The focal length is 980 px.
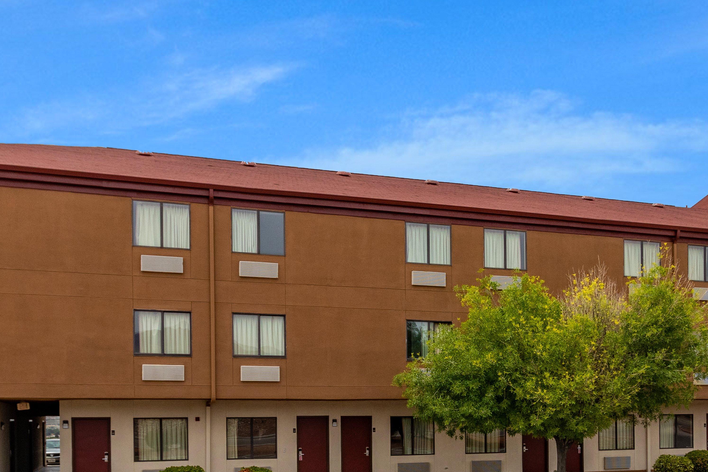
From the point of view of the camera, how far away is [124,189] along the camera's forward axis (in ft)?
92.6

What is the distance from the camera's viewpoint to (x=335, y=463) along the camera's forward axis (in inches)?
1246

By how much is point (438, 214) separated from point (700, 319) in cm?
891

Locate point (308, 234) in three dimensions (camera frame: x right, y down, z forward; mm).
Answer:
(-1414, -39, 30402)

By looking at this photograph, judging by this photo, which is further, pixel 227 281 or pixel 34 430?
pixel 34 430

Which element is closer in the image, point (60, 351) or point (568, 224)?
point (60, 351)

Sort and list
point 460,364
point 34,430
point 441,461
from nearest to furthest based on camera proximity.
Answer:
point 460,364
point 441,461
point 34,430

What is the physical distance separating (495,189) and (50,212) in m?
18.7

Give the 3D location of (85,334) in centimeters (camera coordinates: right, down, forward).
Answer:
(-761, 279, 2767)

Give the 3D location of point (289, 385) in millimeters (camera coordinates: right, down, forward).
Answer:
(-1980, 4534, 29852)

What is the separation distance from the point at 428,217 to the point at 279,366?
7016mm

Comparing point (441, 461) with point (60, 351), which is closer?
point (60, 351)

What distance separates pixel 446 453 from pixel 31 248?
15161 mm

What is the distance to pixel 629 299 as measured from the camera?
28426 mm

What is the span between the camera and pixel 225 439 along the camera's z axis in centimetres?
3018

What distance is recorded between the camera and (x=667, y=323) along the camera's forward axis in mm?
26781

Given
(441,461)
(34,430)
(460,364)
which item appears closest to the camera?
(460,364)

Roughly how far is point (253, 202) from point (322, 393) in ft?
20.5

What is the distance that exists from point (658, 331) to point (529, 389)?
3.91m

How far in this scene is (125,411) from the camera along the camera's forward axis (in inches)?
1152

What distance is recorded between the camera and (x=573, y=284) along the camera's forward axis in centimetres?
3240

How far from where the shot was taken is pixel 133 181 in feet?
92.4

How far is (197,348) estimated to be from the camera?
28.8 metres
